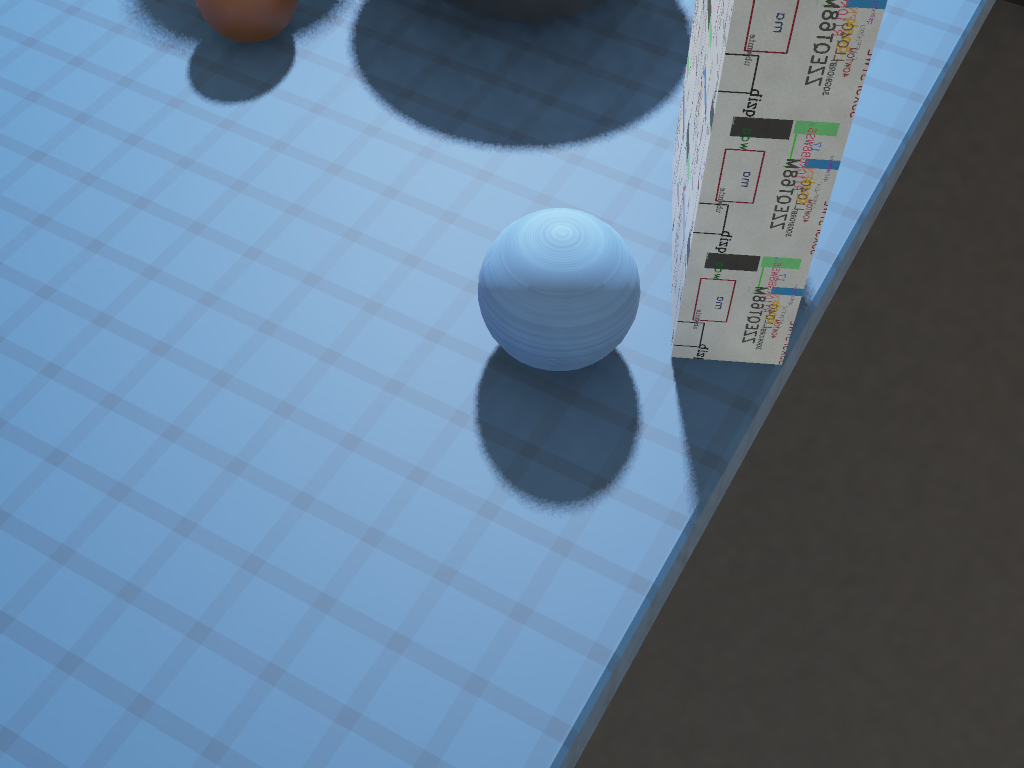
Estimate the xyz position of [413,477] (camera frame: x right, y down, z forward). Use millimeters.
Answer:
(-31, 30, 394)

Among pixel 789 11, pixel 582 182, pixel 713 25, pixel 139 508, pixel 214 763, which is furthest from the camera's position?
pixel 582 182

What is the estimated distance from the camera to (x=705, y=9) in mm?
389

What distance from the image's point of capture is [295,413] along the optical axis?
40.8cm

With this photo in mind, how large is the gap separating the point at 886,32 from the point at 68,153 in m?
0.34

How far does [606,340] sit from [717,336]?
0.142 ft

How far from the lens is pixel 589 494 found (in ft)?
1.28

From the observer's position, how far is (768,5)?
31.2cm

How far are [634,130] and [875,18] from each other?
18.8 centimetres

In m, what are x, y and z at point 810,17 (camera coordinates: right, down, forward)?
(0.075, -0.092, 0.314)

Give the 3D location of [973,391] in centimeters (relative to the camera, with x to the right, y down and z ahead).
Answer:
(47.1, 0.8, 127.1)

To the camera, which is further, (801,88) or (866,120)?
(866,120)

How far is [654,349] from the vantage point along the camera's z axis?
427mm

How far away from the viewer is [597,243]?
38.7 centimetres

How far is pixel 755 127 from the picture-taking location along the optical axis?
13.49 inches

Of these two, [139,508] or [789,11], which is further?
[139,508]

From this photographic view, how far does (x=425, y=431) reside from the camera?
405 mm

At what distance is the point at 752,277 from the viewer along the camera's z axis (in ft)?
1.28

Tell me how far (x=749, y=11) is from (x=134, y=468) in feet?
0.76

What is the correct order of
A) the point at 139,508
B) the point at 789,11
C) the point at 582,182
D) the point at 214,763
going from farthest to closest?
the point at 582,182 > the point at 139,508 > the point at 214,763 > the point at 789,11

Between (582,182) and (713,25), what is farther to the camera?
(582,182)

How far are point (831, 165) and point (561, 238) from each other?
8.4 cm

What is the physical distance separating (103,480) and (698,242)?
7.86 inches
